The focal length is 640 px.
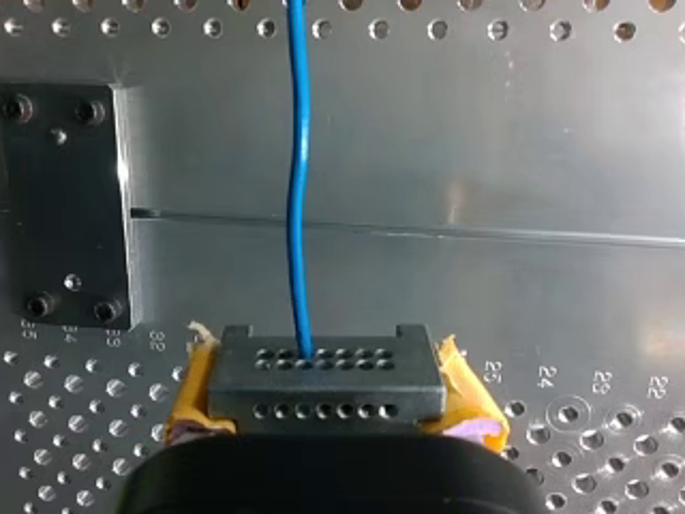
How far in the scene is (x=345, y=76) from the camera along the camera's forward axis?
233 millimetres

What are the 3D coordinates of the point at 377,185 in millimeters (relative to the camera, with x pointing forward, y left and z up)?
(242, -13, 27)

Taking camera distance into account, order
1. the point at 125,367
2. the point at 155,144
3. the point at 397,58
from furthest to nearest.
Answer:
the point at 125,367 → the point at 155,144 → the point at 397,58

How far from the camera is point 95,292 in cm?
26.5

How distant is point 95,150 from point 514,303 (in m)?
0.17

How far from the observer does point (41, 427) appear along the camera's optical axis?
0.961 feet

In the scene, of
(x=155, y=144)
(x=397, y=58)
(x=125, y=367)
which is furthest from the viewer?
(x=125, y=367)

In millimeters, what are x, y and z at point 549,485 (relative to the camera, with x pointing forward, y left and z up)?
(264, -84, -93)

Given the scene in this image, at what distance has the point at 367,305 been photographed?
25.5 centimetres

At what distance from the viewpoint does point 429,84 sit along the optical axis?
0.753ft

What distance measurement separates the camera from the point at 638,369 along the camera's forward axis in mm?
247

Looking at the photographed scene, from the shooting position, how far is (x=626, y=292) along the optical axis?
240 mm

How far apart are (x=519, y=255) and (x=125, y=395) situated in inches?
6.99

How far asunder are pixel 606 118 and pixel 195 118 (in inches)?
5.76

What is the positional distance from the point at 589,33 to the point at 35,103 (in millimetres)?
202

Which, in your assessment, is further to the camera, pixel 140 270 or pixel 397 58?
pixel 140 270

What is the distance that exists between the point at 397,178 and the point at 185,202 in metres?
0.08

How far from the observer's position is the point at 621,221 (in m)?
0.23

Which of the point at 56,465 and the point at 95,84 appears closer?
the point at 95,84

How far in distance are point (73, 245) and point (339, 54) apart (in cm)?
13.2

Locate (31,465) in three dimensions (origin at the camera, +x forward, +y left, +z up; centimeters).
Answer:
(30.0, 14.9, -10.0)

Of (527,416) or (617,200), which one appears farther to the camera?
(527,416)

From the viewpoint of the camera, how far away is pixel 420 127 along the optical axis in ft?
0.77
